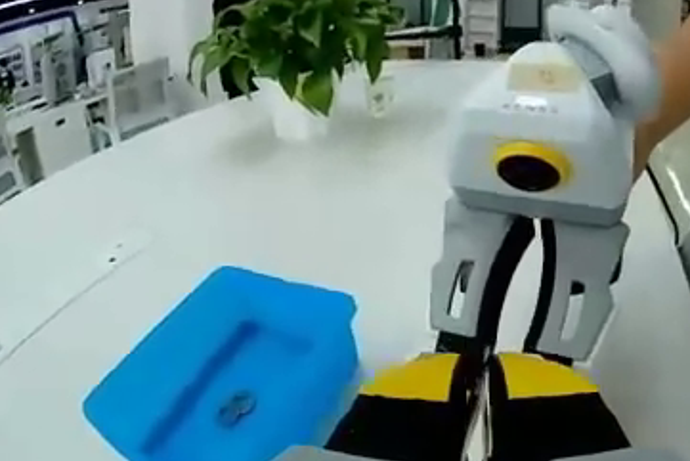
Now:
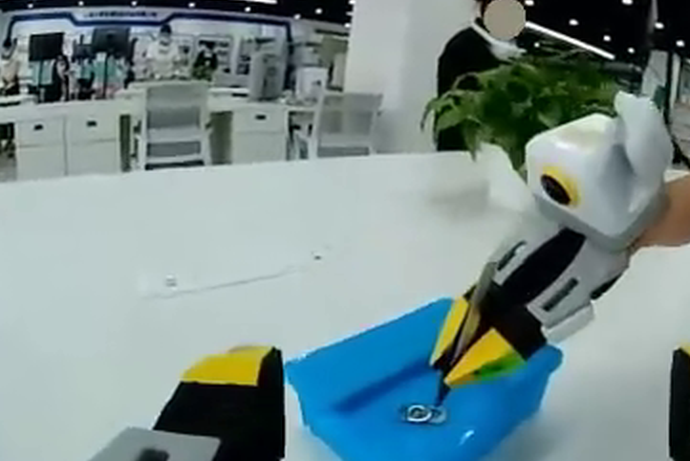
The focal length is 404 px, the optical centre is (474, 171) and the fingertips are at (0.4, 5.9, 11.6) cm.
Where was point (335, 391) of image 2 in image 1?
[148, 416]
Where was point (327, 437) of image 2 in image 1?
out of view
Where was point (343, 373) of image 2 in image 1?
[148, 391]
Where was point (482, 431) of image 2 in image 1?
[303, 405]
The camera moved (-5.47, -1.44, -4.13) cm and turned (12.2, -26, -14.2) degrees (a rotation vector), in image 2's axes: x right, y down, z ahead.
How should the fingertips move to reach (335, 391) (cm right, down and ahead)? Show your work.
Match in image 1: (148, 416)
Lens distortion: too large to triangulate
Estimated depth ≈ 24.8 cm
Right of the camera ≈ -10.1 cm
Down from the camera ≈ 15.9 cm
Offset = (right, down, depth) − fingertips = (-10.1, 15.9, 24.8) − (0.4, 5.9, 11.6) = (-10.5, 10.0, 13.2) cm
Would the fingertips close on that exact spot? no
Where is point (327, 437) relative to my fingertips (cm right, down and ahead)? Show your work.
Match in image 1: out of view, so can't triangulate
Estimated depth ≈ 18.4 cm
Right of the camera ≈ -8.4 cm
Down from the camera ≈ 15.3 cm
Offset = (right, down, depth) − fingertips = (-8.4, 15.3, 18.4) − (0.4, 5.9, 11.6) = (-8.8, 9.4, 6.8) cm
Would the fingertips close on that exact spot? no
